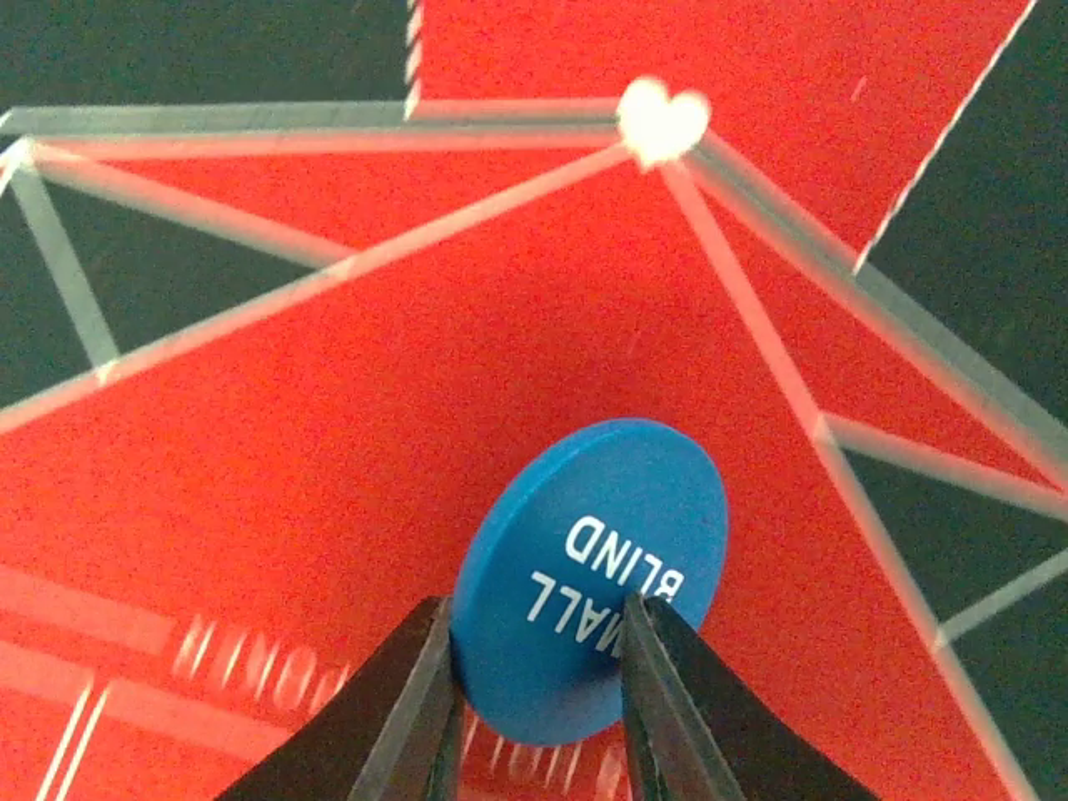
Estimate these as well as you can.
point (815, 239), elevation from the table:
0.0 cm.
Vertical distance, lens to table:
10.9 cm.
